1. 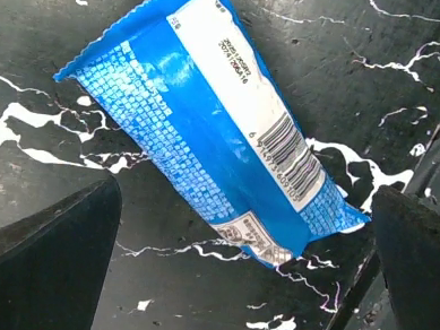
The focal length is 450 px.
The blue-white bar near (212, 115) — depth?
5.7 inches.
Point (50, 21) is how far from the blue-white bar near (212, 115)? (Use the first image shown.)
2.5 inches.
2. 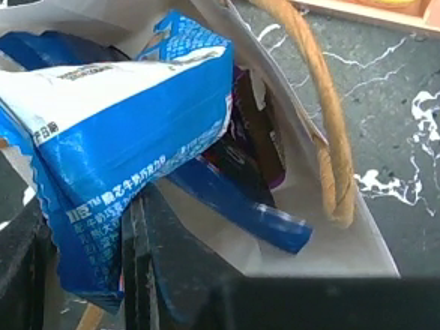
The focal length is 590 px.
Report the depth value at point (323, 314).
1.4 inches.
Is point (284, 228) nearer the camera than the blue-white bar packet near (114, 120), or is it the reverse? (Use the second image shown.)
The blue-white bar packet near (114, 120).
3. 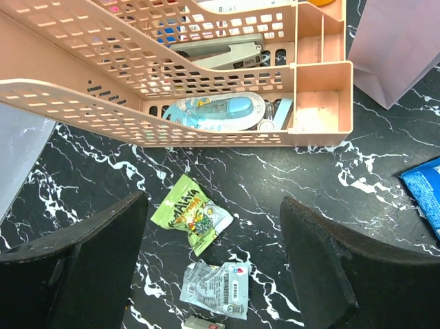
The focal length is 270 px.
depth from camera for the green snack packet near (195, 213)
16.1 inches.
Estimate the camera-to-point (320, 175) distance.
15.0 inches.
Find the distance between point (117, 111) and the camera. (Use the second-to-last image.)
4.9 inches.
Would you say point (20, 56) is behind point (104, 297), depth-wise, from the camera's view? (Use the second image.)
Yep.
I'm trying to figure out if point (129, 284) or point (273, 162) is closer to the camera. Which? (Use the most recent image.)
Point (129, 284).
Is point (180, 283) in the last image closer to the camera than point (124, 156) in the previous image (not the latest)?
Nope.
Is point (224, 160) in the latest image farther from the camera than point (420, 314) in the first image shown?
Yep.
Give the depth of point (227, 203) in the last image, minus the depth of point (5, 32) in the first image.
10.6 inches.
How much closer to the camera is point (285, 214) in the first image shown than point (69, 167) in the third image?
13.7 inches.
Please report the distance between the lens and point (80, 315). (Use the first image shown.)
4.8 inches.
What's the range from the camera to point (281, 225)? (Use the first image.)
6.5 inches.
